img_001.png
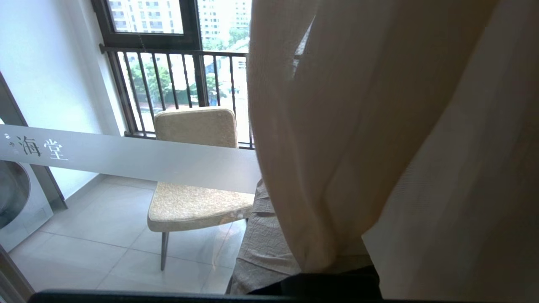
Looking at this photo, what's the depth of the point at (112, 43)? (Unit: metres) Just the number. 2.04
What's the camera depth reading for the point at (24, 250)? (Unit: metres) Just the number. 1.71
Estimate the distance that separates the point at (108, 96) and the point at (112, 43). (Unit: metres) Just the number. 0.42
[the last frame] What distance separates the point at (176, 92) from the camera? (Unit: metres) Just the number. 2.11
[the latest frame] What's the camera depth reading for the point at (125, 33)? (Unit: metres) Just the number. 1.99
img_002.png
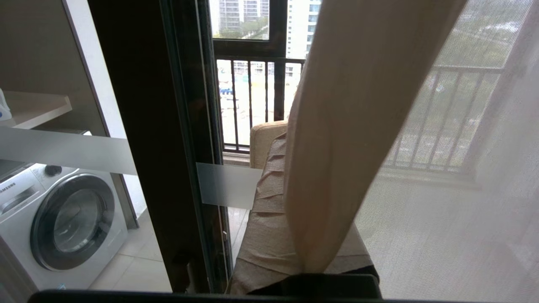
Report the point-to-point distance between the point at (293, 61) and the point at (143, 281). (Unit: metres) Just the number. 1.65
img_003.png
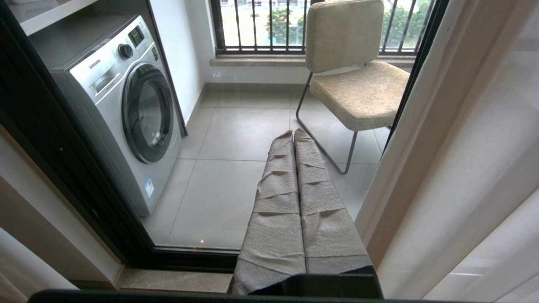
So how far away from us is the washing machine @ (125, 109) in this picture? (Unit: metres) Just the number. 1.09
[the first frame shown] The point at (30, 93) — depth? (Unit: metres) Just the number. 1.69
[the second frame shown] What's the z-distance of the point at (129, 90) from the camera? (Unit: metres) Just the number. 0.33
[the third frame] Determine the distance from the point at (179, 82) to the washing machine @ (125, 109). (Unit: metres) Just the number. 0.67
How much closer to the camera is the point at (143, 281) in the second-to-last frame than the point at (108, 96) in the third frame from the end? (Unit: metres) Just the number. 0.59
